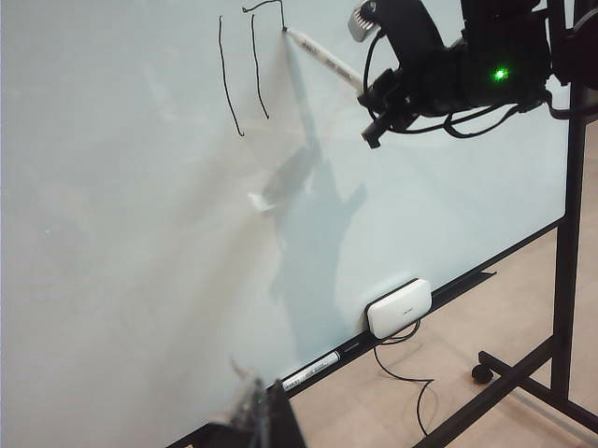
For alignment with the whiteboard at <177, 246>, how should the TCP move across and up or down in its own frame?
left: 15.0 centimeters, down: 19.2 centimeters
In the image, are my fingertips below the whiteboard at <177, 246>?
yes
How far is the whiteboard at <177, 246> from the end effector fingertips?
approximately 44.3 centimeters
